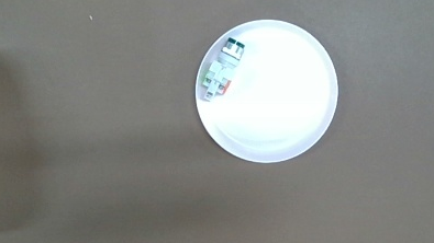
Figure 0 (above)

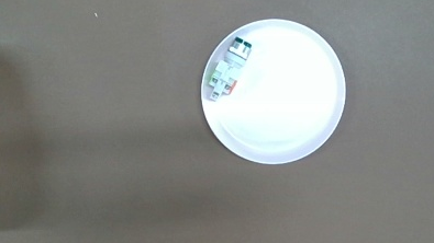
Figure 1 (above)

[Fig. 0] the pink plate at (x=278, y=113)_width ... 185 millimeters
